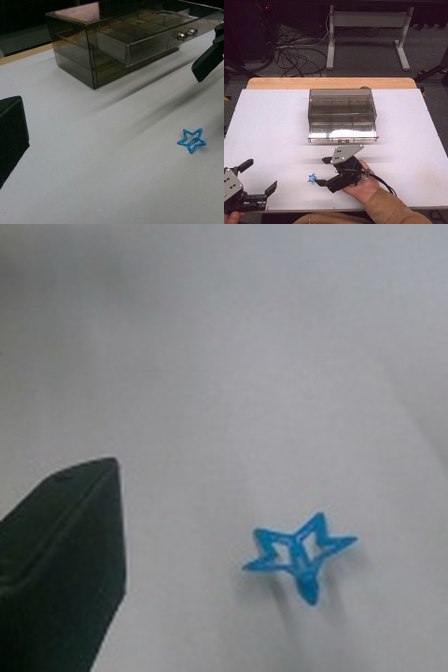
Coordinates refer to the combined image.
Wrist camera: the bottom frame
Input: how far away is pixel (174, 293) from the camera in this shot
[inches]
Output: 10.1
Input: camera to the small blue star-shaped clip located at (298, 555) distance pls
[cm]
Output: 17.0
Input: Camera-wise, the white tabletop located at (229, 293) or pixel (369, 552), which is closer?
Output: pixel (369, 552)
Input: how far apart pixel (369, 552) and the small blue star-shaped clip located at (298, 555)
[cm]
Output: 2.0
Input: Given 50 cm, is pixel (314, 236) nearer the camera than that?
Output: yes
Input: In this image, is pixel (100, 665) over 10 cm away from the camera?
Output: yes
